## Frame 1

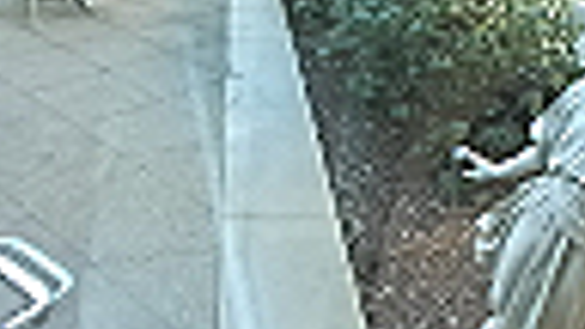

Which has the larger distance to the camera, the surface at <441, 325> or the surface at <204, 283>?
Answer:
The surface at <441, 325>.
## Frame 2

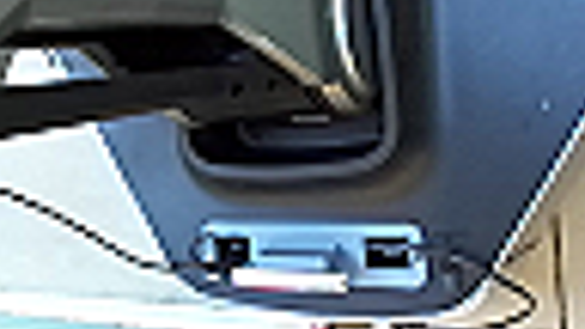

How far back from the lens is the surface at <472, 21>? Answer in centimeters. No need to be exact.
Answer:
~43 cm.
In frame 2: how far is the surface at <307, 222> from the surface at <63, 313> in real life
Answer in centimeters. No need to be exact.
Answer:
~100 cm.
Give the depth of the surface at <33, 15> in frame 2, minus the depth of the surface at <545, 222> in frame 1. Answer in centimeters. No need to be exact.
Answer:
-85 cm.
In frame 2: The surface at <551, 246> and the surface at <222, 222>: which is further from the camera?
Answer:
The surface at <551, 246>.
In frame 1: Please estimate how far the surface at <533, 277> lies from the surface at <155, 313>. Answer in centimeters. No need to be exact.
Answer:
~92 cm.
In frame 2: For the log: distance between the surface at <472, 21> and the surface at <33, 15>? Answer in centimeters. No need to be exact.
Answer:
~31 cm.
